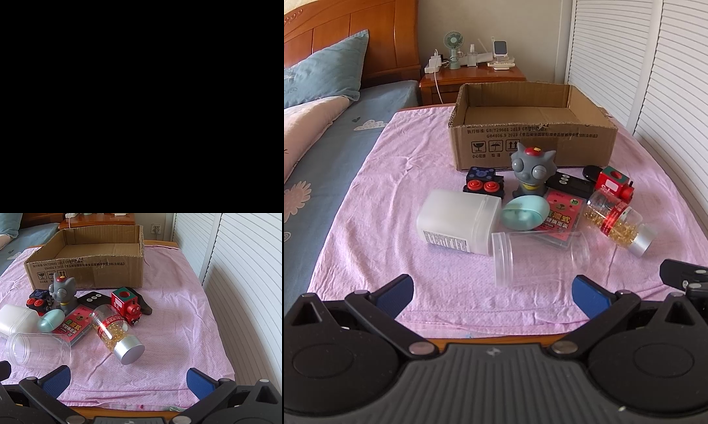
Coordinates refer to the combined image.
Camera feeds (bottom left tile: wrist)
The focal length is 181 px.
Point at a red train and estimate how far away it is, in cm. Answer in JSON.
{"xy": [126, 305], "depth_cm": 27.8}
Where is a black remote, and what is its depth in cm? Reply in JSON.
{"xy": [94, 300], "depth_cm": 32.6}
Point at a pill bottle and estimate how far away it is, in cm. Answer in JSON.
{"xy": [117, 333], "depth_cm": 24.1}
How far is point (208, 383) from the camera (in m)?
0.096
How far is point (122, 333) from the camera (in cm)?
24.1
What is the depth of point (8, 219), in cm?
79.3
